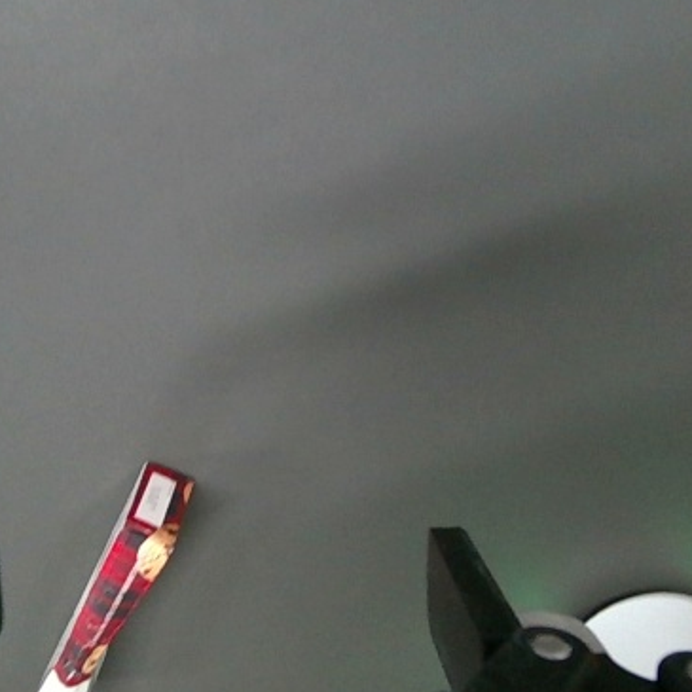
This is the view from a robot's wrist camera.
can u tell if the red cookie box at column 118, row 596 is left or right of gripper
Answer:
left
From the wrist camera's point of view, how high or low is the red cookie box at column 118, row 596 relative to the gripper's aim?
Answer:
0.215 meters down
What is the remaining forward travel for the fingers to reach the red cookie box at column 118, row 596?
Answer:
0.323 meters
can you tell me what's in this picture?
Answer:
a narrow red plaid box with cookies pictured on it lies on a plain grey surface at the lower left, with part of a black gripper and a rounded white object at the lower right.
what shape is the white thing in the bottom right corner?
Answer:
the part that's visible is rounded, like a piece of a circle.
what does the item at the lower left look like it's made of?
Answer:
it looks like printed cardboard.
